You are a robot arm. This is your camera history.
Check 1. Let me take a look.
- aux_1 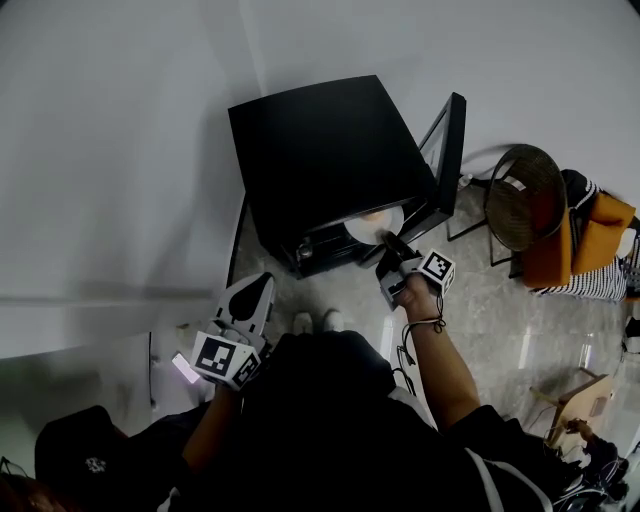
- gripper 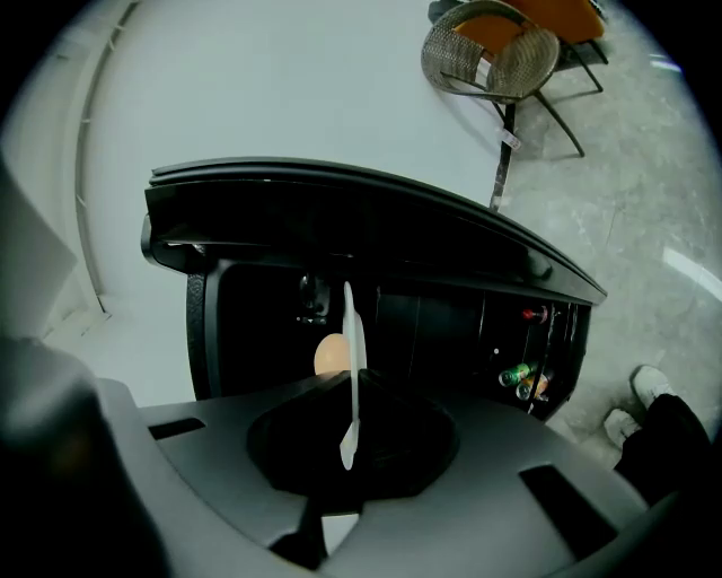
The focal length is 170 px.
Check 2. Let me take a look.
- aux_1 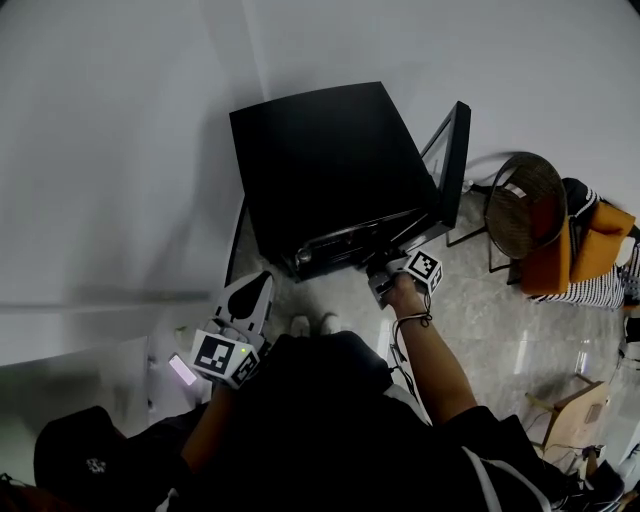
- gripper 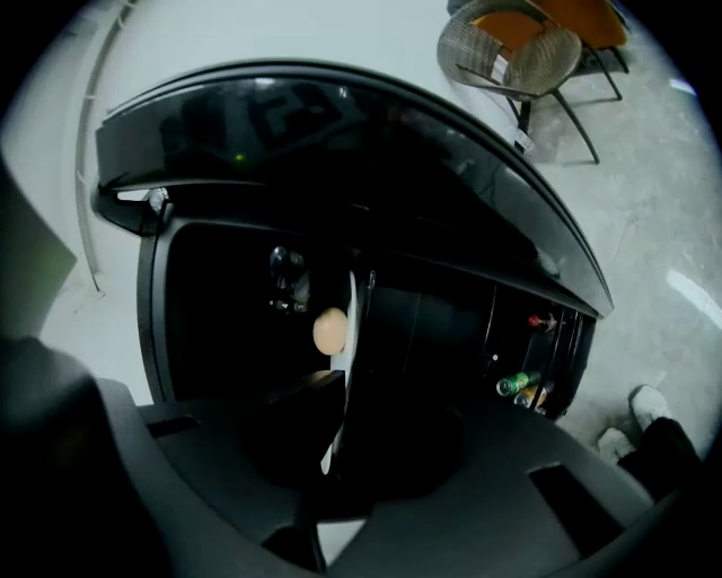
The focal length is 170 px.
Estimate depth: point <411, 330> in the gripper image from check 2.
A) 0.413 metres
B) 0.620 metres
A
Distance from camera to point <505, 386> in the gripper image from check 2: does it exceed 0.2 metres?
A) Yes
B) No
A
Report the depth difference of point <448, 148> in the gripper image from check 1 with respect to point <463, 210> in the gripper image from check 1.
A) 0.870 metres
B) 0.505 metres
B
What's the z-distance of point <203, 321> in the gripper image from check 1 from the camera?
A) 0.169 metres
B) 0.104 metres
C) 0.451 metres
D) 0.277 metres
B
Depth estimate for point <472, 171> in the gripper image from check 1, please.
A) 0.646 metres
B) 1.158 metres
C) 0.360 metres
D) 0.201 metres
A
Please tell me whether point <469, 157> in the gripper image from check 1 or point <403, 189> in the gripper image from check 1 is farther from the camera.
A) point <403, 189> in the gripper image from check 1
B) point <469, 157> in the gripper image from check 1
B
